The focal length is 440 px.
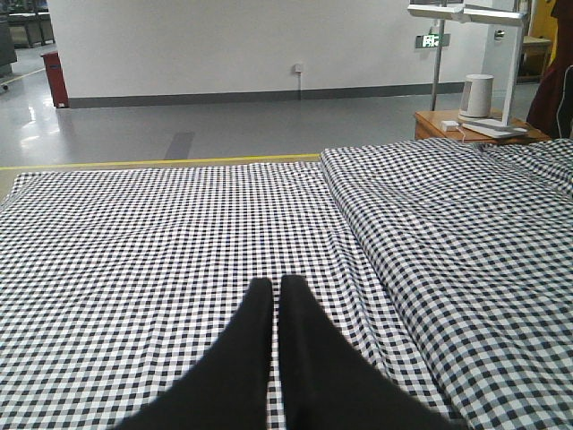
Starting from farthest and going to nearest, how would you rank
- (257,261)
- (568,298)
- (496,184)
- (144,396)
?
(496,184), (257,261), (568,298), (144,396)

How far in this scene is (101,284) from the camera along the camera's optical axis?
89.7cm

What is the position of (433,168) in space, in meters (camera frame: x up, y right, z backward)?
(0.079, 0.439, -1.233)

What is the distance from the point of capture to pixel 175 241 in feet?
3.451

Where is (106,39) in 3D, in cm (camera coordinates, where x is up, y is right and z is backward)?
(150.5, -160.7, -425.6)

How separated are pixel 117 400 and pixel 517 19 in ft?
4.953

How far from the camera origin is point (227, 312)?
812mm

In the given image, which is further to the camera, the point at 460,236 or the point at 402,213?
the point at 402,213

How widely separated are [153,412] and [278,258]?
91.8 centimetres

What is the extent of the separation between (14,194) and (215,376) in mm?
1482

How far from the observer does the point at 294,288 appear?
0.113 meters

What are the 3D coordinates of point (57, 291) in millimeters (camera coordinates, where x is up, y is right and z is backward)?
(-186, -429, -882)

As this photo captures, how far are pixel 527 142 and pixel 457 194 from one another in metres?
0.824

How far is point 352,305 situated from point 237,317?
753 millimetres

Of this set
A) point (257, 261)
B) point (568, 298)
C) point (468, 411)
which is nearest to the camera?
point (468, 411)

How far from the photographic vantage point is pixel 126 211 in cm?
120.9

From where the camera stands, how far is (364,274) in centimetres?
91.5

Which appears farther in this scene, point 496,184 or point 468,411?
point 496,184

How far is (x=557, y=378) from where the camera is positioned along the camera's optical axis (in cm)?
56.4

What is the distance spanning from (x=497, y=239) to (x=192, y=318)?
1.963 ft

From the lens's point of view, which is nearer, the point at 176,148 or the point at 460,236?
the point at 460,236

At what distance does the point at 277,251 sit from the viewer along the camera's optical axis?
1001mm

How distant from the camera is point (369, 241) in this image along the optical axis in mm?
953
